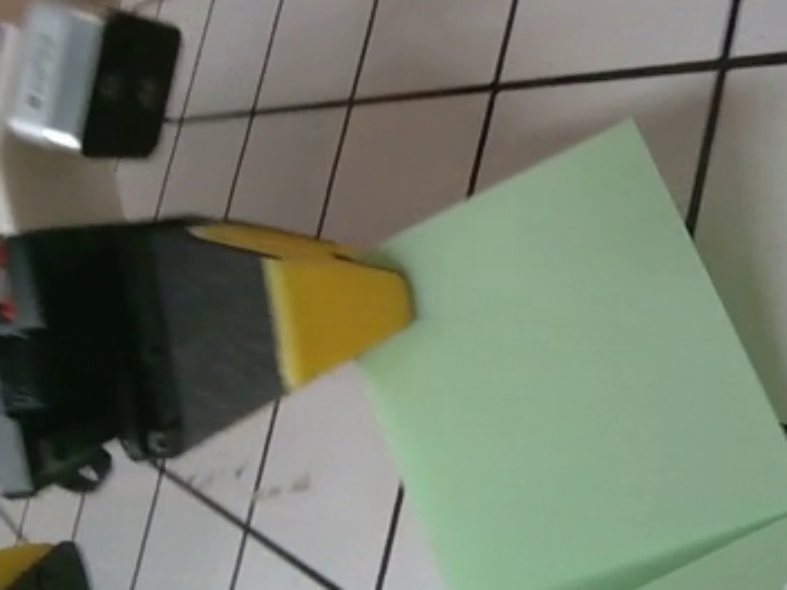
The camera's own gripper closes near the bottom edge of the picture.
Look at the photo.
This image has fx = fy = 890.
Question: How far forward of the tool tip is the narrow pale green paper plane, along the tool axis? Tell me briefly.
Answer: It's 10.3 centimetres.

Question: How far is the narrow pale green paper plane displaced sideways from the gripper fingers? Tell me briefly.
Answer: 3.9 centimetres right or so.

